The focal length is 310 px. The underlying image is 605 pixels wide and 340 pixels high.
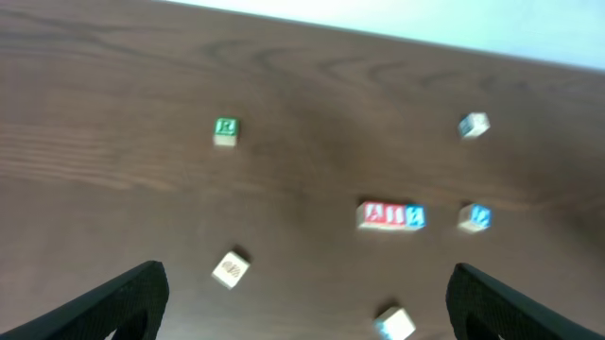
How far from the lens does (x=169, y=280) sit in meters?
0.38

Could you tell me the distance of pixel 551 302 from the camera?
45.8cm

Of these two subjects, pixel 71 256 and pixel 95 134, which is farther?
pixel 95 134

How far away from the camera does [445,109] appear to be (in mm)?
567

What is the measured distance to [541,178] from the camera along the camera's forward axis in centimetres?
54.5

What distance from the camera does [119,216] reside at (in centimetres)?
39.5

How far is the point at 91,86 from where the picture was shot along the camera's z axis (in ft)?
1.50

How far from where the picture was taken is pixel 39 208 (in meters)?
0.38

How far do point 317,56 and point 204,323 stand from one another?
460 mm

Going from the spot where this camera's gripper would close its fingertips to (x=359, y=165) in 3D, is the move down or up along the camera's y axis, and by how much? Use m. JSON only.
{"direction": "up", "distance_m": 0.041}

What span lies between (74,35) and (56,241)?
1.080 feet

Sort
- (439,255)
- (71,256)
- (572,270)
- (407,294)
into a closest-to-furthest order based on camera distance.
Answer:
(71,256) → (407,294) → (439,255) → (572,270)

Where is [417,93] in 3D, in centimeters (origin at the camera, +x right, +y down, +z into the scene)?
(20.9, -14.4, 56.9)

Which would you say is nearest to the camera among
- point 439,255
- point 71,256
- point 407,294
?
point 71,256

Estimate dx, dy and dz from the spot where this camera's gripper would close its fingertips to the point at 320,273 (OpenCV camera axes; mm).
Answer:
(23, 105, 319)

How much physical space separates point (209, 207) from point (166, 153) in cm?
10.2

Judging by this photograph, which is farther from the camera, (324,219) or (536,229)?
(536,229)

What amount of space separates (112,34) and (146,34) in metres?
0.05

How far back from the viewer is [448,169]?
0.52m

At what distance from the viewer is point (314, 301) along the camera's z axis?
399 mm

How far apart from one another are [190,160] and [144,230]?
113 millimetres

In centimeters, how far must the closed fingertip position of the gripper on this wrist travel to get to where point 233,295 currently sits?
32.7

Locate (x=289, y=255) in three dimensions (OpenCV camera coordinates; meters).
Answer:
(-0.020, 0.115, 0.416)

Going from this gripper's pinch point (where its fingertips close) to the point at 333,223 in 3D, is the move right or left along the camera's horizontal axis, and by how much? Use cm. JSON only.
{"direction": "right", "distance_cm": 4.2}

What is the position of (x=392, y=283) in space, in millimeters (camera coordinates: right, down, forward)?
(123, 158, 427)

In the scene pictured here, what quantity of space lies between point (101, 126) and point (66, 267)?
19.5 centimetres
